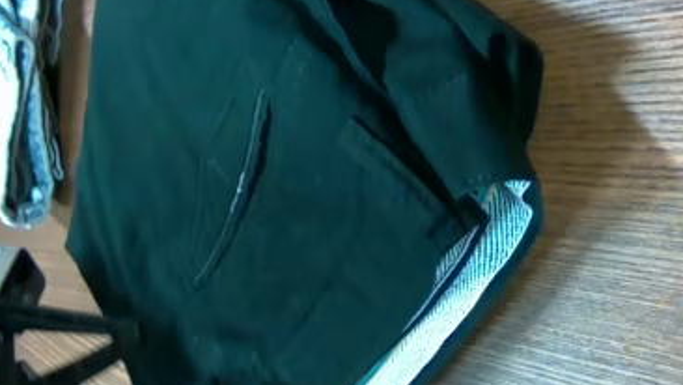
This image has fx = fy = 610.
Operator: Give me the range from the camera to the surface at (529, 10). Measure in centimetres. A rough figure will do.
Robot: Approximately 20 cm
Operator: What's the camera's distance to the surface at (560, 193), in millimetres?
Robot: Approximately 194 mm
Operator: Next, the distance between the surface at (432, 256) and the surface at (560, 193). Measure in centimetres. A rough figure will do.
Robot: Approximately 5 cm
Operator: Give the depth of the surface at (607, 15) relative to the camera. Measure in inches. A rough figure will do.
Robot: Approximately 7 in
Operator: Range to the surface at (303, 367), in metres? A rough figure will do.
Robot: Approximately 0.27 m
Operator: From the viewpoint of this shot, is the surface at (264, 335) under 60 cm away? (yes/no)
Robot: Yes
